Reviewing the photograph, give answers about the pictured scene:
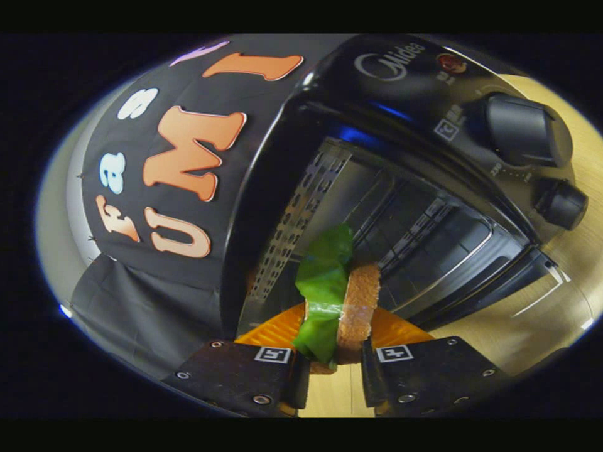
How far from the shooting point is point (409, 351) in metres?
0.057

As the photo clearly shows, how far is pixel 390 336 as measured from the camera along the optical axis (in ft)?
0.253

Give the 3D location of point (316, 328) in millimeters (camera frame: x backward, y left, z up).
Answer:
(-85, -5, -54)

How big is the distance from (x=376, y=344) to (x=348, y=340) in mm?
14

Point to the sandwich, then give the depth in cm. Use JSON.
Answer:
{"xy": [342, 301], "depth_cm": 9.0}

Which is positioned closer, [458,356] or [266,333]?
[458,356]

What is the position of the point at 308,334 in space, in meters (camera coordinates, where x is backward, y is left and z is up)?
(-0.082, -0.001, -0.057)

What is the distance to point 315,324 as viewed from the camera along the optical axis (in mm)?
86

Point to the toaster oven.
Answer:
(423, 188)

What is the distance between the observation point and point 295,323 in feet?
0.324

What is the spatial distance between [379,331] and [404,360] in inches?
1.22

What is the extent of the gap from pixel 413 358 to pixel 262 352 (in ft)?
0.194

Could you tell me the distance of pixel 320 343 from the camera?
0.261 ft

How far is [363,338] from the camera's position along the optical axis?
79mm

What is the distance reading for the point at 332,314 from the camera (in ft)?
0.295

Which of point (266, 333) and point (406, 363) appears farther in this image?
point (266, 333)

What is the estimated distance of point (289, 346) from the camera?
3.10 inches
